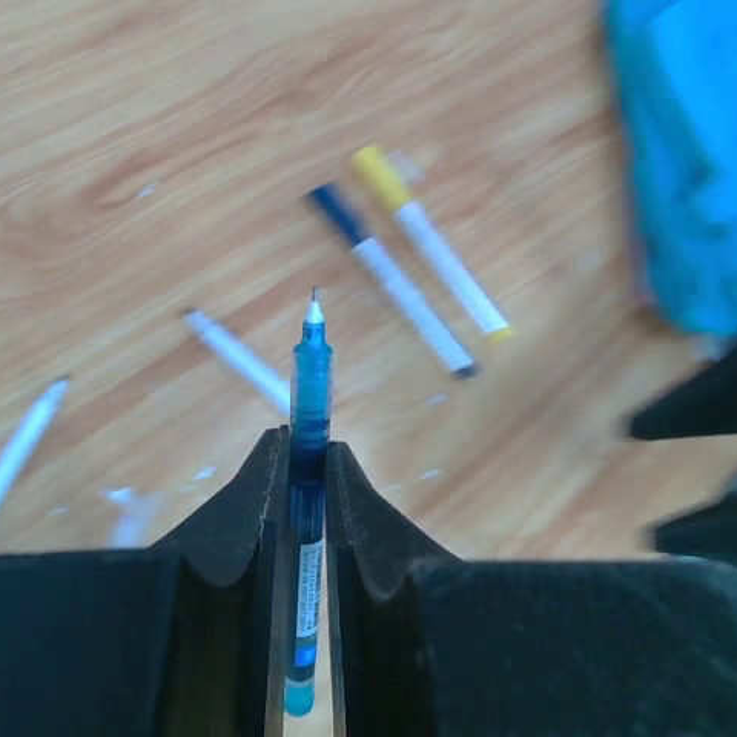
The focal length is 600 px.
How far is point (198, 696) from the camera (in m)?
0.055
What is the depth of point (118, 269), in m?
0.304
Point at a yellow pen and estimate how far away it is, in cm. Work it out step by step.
Pixel: (372, 165)
Edge pixels: (361, 150), (502, 338)
Size in pixels = sqrt((502 - 361)^2 + (338 - 150)^2) = 235 px
Real size: about 14.1 cm
Distance = focal length * real size / size in pixels = 600 * 14.1 / 235 = 36.0 cm
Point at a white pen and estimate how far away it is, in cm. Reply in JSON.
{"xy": [23, 441], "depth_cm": 27.0}
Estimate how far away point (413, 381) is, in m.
0.344
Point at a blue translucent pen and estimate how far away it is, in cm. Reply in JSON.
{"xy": [313, 356], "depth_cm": 13.3}
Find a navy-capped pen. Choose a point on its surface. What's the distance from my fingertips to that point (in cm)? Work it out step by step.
Where the fingertips would meet: pixel (308, 448), depth: about 14.9 cm
Navy-capped pen: pixel (327, 198), depth: about 34.1 cm
Ahead = object depth - fingertip depth = 34.1 - 14.9 = 19.2 cm
Right of the fingertips: about 1.0 cm
Down from the fingertips: about -11.8 cm
Straight-line distance = sqrt(ahead^2 + right^2 + down^2) = sqrt(19.2^2 + 1.0^2 + (-11.8)^2) = 22.6 cm
